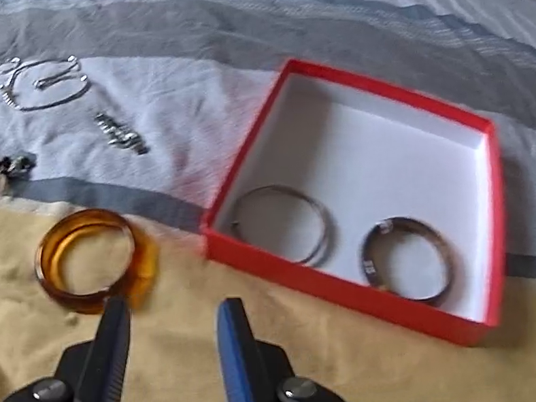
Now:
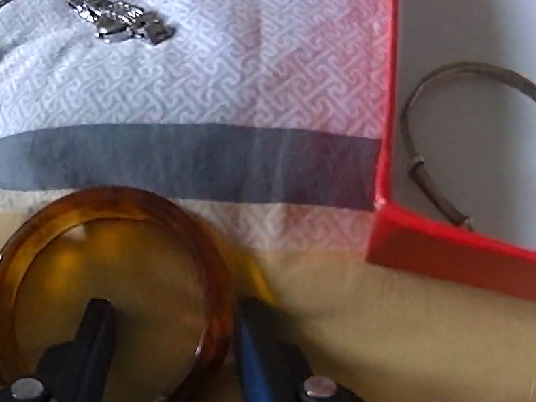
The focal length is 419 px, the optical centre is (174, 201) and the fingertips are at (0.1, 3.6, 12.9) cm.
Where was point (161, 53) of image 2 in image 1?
[140, 159]
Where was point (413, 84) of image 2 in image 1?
[245, 192]
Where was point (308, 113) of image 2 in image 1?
[197, 198]
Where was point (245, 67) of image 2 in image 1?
[176, 173]
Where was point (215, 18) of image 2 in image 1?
[168, 148]
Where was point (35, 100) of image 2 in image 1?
[76, 167]
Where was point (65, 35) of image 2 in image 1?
[93, 136]
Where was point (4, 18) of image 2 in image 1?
[57, 113]
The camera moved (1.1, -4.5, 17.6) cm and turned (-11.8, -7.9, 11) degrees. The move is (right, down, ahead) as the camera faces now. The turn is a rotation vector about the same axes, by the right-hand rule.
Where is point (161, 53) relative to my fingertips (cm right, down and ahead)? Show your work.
Match in image 1: (140, 159)
Lens distortion: too large to triangulate
Estimated depth ~ 14.8 cm
Right of the camera ~ -0.5 cm
Down from the camera ~ -5.5 cm
Offset = (right, down, depth) - fingertips = (-0.5, -5.5, 14.8) - (0.1, 3.6, 12.9) = (-0.6, -9.1, 1.9) cm
If I closed now, would that point be between the fingertips? no
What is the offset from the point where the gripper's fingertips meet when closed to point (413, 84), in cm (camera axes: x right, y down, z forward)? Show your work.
Match in image 1: (245, 192)
Lens distortion: too large to triangulate
Estimated depth ~ 11.7 cm
Right of the camera ~ 7.8 cm
Down from the camera ~ -3.8 cm
Offset = (right, down, depth) - fingertips = (7.8, -3.8, 11.7) - (0.1, 3.6, 12.9) = (7.7, -7.4, -1.2) cm
If I closed now, would that point be between the fingertips? no
